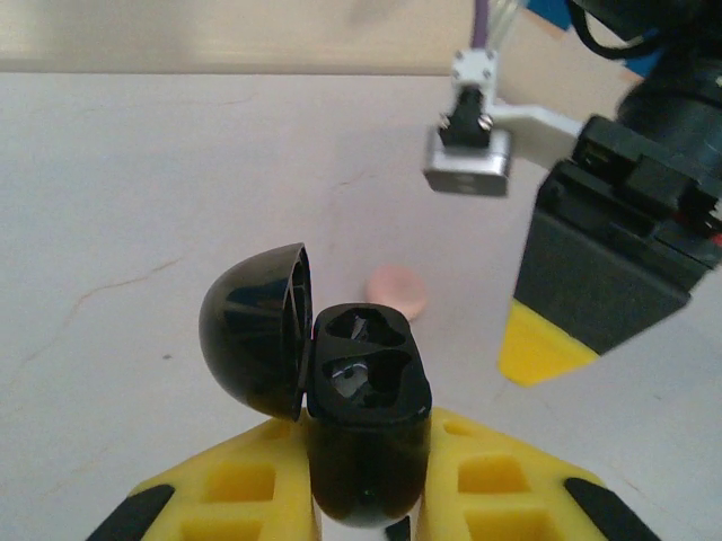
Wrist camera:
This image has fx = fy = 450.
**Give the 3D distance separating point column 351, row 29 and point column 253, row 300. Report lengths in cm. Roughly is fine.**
approx. 68 cm

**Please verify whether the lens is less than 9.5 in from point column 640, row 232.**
yes

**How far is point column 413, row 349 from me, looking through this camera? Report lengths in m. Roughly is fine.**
approx. 0.08 m

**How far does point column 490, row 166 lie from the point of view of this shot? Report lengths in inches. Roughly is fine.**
approx. 8 in

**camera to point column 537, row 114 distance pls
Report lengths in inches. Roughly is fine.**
approx. 8 in

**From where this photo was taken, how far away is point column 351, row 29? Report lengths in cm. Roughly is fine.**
approx. 64 cm

